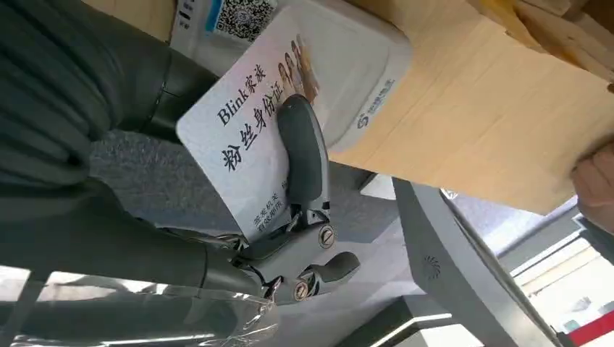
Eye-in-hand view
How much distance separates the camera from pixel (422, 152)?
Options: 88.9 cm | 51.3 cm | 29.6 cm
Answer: 29.6 cm
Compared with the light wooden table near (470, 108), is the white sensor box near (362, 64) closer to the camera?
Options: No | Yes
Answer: Yes
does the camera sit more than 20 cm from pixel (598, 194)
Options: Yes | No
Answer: Yes
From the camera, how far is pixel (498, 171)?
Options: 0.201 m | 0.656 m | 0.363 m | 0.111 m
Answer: 0.363 m
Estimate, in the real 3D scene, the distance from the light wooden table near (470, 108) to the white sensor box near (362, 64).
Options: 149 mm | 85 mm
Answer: 149 mm
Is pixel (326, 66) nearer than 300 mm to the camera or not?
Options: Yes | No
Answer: Yes
